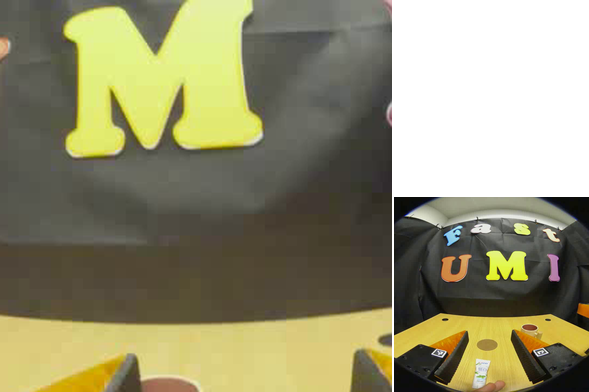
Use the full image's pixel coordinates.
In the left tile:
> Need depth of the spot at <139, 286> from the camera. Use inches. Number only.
29.7
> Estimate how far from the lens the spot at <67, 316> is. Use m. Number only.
0.785
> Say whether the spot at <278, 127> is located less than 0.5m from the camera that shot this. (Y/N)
N
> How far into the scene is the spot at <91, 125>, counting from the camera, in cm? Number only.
74.5
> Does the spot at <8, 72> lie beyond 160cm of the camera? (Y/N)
N
